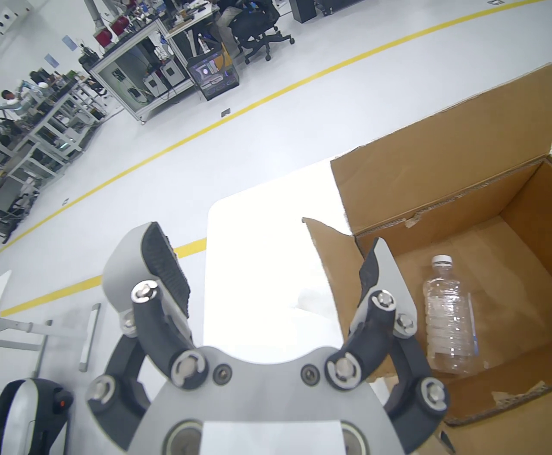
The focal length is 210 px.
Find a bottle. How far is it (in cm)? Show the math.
Position in the image: (449, 319)
Edge pixels: (446, 255), (453, 373)
Size in pixels = sqrt((453 - 446)^2 + (373 - 255)^2) = 118 px
Actual size ≈ 18.3 cm
Distance = focal length * actual size / size in pixels = 210 * 18.3 / 118 = 32.6 cm
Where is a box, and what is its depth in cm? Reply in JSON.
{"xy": [460, 184], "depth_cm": 26.8}
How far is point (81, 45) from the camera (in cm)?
360.3
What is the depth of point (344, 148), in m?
1.41
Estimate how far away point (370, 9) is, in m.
2.29
